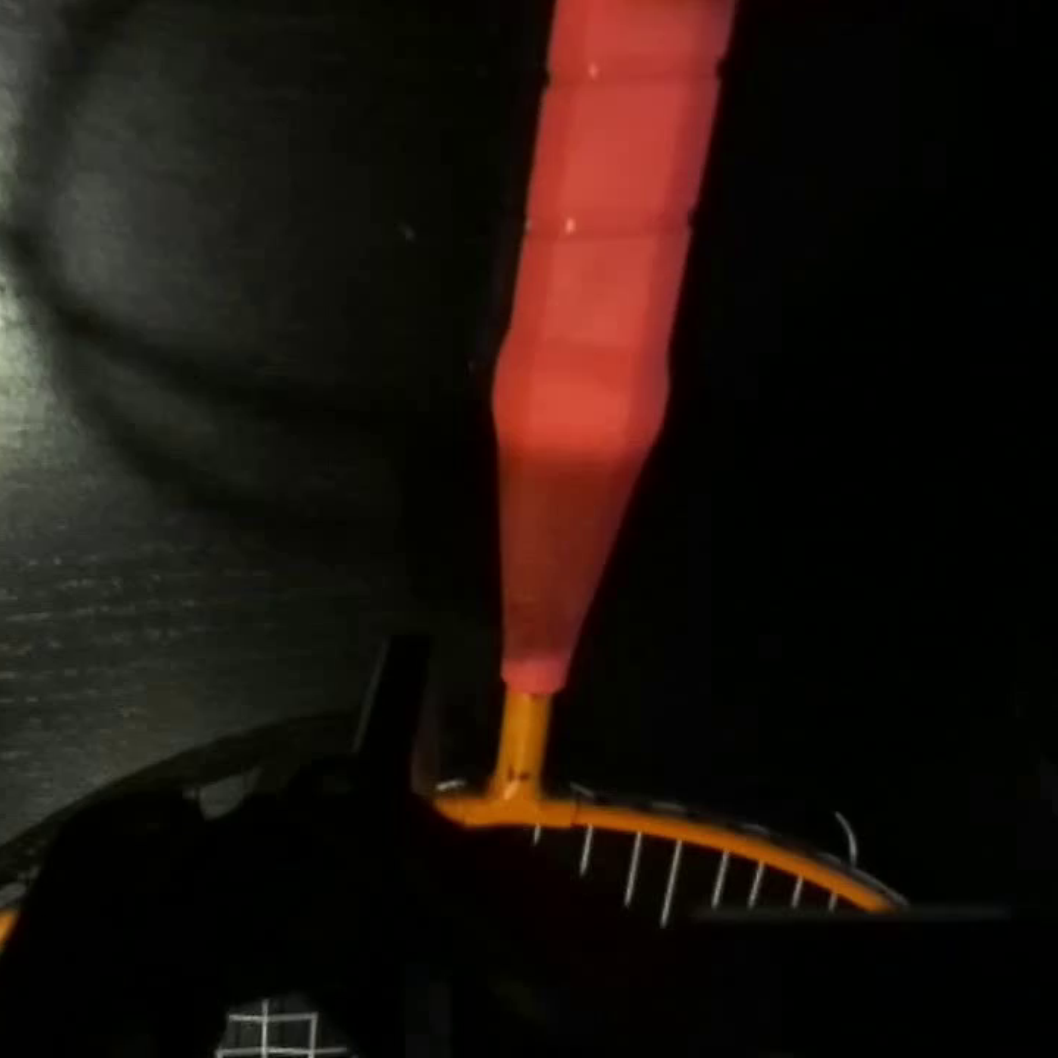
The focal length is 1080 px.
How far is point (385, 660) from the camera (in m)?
0.14
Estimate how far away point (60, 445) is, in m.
0.17
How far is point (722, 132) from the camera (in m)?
0.16
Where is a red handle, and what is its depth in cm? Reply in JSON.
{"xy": [623, 127], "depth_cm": 13.0}
